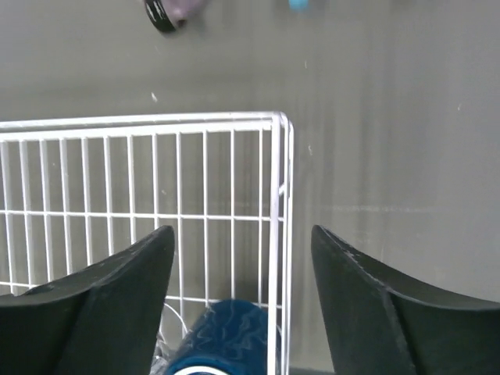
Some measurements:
If the dark navy mug @ [226, 341] were picked up and set down at the dish rack @ [91, 183], it would have traveled across the image to the left.
toward the dark navy mug @ [226, 341], the camera-relative depth direction for the dish rack @ [91, 183]: closer
Vertical direction in the photo, the dish rack @ [91, 183] to the dark navy mug @ [226, 341]: down.
